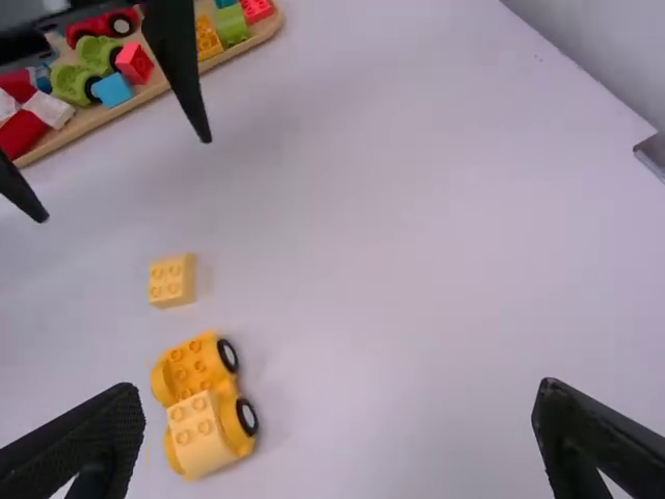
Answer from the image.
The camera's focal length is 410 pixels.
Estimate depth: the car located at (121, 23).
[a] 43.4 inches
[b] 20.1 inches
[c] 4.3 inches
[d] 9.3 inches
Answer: b
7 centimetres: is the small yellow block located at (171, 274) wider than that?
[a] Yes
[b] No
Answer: b
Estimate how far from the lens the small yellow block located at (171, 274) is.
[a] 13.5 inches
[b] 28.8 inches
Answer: a
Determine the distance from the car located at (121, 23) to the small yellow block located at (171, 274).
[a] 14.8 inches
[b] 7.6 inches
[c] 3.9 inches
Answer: a
